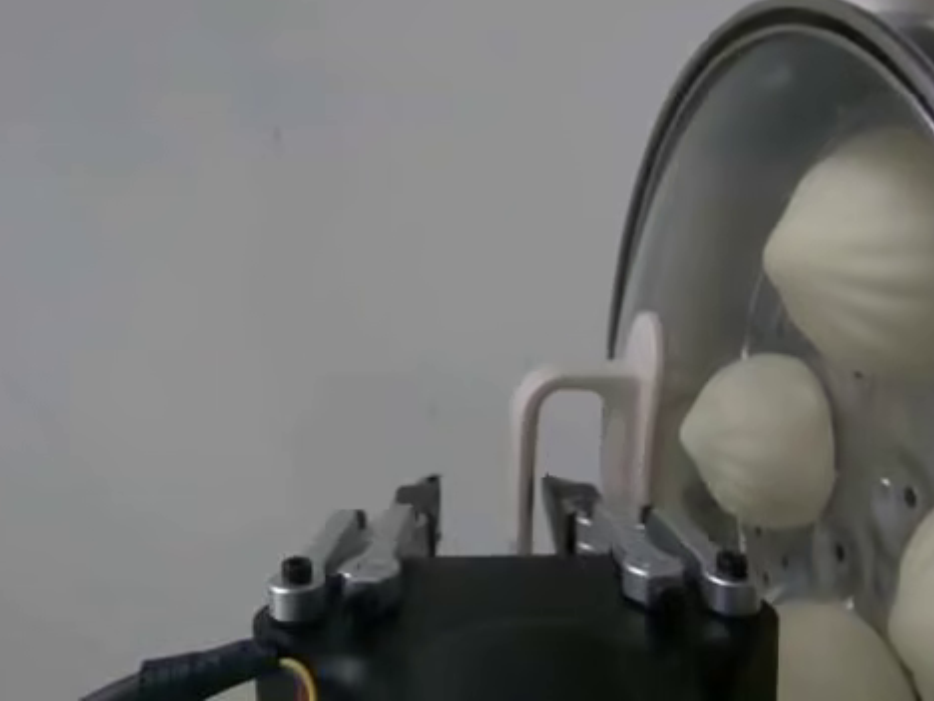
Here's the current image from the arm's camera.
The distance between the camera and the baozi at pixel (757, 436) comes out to 11 inches.
